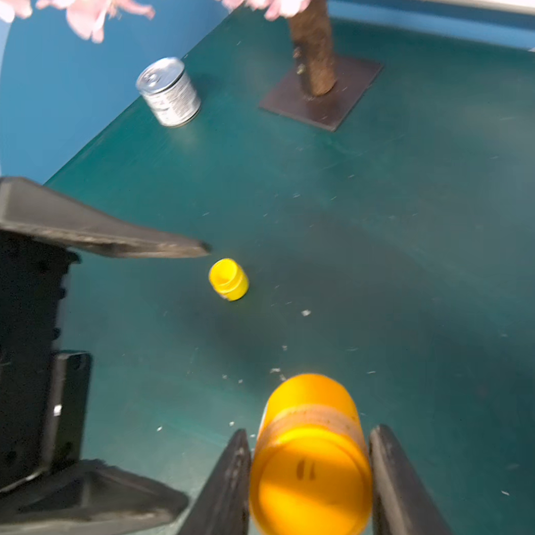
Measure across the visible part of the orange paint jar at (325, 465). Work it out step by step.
True size ~ 2.8 cm
Edges: (252, 464), (370, 467)
Apparent size = sqrt((370 - 252)**2 + (467 - 464)**2) = 118 px
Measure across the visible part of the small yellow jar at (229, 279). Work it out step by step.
True size ~ 4.4 cm
Edges: (214, 264), (244, 295)
Apparent size = sqrt((244 - 214)**2 + (295 - 264)**2) = 43 px
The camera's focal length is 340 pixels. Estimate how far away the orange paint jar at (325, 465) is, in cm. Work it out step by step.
Depth = focal length * true size / apparent size = 340 * 2.8 / 118 = 8.1 cm
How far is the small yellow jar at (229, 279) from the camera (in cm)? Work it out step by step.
Depth = focal length * true size / apparent size = 340 * 4.4 / 43 = 34.8 cm
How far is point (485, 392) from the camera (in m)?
0.292
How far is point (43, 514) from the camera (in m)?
0.125
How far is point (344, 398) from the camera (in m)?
0.100
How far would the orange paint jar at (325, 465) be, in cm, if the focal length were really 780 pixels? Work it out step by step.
Depth = focal length * true size / apparent size = 780 * 2.8 / 118 = 18.5 cm
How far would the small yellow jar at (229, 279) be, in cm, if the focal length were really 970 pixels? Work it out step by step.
Depth = focal length * true size / apparent size = 970 * 4.4 / 43 = 99.3 cm
